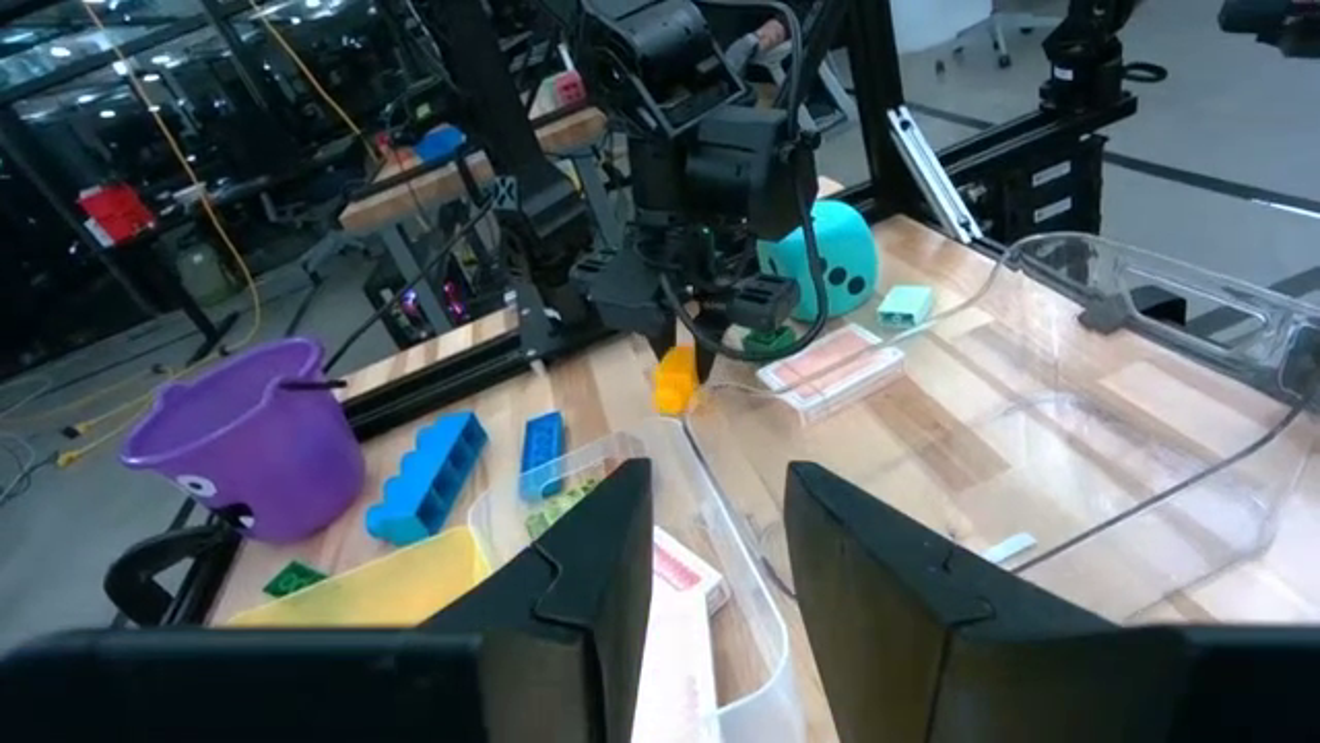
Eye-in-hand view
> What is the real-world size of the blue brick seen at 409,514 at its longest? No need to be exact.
About 131 mm.
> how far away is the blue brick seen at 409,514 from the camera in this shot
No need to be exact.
About 506 mm.
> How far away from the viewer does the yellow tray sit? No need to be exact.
About 417 mm.
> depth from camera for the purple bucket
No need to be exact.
About 501 mm.
